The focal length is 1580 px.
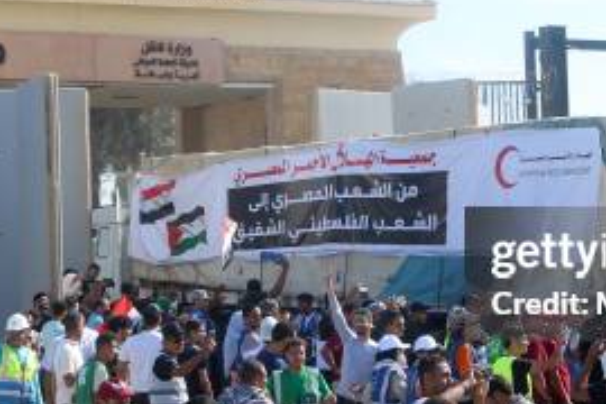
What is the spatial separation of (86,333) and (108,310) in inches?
100

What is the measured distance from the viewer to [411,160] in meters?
18.9

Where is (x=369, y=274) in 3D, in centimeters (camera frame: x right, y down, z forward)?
(82, 90, 1959)

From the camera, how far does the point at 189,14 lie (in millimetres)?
33752

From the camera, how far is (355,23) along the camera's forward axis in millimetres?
35075

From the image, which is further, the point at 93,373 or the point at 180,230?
the point at 180,230

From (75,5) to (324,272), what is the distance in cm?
1425

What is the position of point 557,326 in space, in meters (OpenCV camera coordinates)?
(2.25, 1.10, 14.02)

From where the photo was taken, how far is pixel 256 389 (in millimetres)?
10241

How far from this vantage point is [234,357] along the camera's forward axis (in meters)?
14.6

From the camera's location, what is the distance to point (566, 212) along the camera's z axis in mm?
16637

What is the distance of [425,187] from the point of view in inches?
735

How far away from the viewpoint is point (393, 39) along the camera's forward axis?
117 feet

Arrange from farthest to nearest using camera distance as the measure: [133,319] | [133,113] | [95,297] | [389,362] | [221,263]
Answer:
1. [133,113]
2. [221,263]
3. [95,297]
4. [133,319]
5. [389,362]

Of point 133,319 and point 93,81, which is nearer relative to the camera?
point 133,319

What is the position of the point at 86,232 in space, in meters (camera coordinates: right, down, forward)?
(-3.27, 0.45, 24.11)

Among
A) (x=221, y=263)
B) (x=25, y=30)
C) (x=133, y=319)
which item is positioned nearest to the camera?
(x=133, y=319)

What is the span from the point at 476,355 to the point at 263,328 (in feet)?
9.54

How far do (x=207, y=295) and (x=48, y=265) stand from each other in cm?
311

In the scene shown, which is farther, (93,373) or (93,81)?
(93,81)

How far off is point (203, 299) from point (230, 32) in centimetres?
1577

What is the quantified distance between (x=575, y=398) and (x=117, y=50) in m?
22.1

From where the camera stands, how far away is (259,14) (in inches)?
1351
